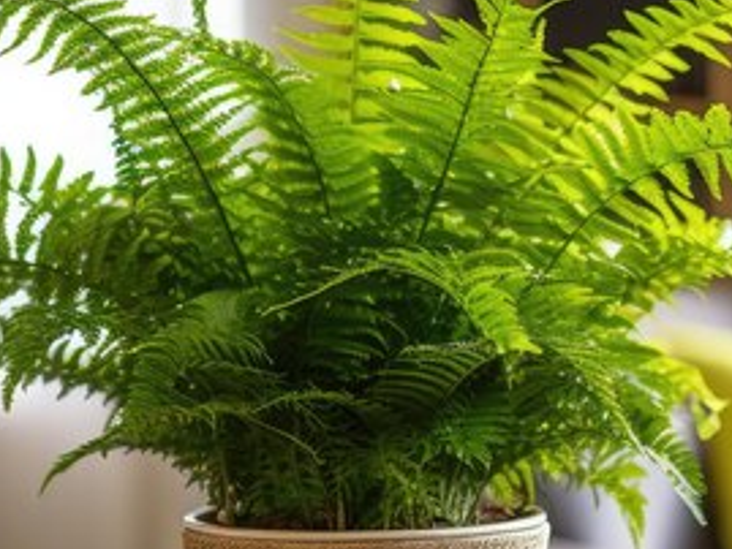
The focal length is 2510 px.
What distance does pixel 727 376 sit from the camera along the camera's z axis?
3135 mm

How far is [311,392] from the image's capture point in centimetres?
138

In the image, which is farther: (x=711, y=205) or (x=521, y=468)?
(x=711, y=205)

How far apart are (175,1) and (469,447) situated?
2423mm

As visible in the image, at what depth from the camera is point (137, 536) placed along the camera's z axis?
3.80 m

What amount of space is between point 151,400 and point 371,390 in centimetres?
13

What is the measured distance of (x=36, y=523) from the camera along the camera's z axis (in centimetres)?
378

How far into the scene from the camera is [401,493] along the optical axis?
4.67 ft

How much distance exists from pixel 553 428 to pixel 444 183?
16 centimetres

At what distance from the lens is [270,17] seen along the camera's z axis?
378 centimetres

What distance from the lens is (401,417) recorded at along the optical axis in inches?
56.3

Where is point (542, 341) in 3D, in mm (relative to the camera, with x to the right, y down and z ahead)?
(99, 37, 1404)

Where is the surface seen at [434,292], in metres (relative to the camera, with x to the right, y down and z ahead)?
(0.04, 0.01, 1.44)

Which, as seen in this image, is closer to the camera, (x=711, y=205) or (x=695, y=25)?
(x=695, y=25)

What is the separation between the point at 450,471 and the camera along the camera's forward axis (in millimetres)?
1446

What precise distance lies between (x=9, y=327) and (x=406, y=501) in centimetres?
25

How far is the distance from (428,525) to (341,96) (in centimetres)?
26

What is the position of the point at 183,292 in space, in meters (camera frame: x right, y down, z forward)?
(-0.11, 0.01, 1.47)

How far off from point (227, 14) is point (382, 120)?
2.38 m

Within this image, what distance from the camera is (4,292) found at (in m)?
1.46
